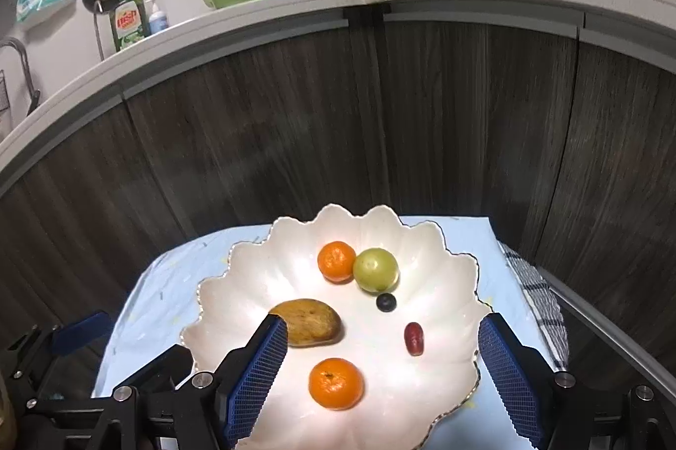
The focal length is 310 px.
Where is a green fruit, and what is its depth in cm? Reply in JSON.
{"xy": [376, 273], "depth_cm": 31.2}
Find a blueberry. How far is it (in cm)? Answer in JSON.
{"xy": [384, 301], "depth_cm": 31.5}
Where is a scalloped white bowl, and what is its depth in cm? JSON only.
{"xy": [409, 393], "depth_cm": 24.4}
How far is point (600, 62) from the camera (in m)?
0.20
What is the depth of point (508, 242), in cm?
44.1
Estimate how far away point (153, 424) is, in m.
0.05
